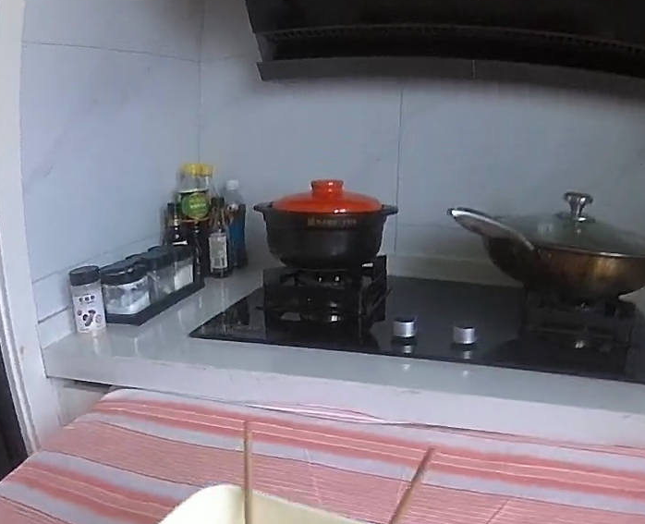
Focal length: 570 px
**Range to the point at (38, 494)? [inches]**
21.9 inches

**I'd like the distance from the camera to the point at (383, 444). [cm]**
65.1 centimetres

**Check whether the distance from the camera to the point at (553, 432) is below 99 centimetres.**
yes

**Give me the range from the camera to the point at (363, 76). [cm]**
121.1 centimetres

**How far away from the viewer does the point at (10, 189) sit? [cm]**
79.2 centimetres

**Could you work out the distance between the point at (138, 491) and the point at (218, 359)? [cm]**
25.3 centimetres

